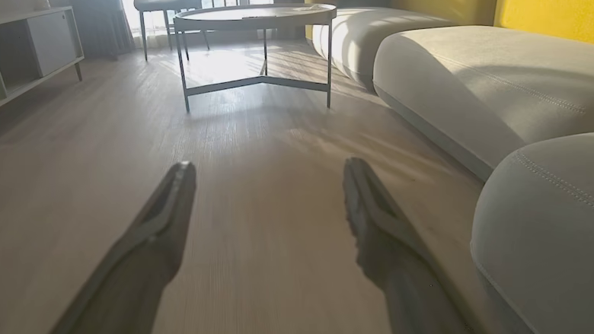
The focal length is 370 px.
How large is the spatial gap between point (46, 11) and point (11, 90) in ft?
1.825

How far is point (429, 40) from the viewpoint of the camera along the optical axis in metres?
1.400

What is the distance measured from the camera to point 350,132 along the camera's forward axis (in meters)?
1.501

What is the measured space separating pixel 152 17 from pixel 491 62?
3.074 m

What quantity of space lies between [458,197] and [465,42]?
0.569 m

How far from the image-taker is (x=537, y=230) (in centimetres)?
57.4

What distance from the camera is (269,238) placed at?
38.17 inches

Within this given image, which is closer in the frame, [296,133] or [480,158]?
[480,158]

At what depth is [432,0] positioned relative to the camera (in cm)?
218.1

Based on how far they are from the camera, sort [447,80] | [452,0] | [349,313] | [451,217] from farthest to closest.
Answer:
[452,0]
[447,80]
[451,217]
[349,313]

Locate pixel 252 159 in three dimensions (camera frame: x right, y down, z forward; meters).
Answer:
(-0.161, -0.030, 1.338)

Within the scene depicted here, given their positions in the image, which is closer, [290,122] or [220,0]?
[290,122]

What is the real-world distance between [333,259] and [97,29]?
316.1cm

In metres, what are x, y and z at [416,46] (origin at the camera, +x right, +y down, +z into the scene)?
(0.465, -0.471, 1.421)

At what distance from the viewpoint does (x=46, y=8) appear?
205.1cm

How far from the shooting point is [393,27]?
1.805 meters

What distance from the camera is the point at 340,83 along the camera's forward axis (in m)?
2.064

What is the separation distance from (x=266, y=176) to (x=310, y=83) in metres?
0.689

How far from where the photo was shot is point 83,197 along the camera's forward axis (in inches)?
45.68

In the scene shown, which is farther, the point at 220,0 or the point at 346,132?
the point at 220,0

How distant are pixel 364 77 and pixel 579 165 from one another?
1459 millimetres

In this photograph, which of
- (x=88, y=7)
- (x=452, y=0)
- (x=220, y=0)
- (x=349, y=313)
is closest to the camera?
(x=349, y=313)

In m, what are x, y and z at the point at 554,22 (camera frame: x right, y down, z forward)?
(0.984, -0.553, 1.394)
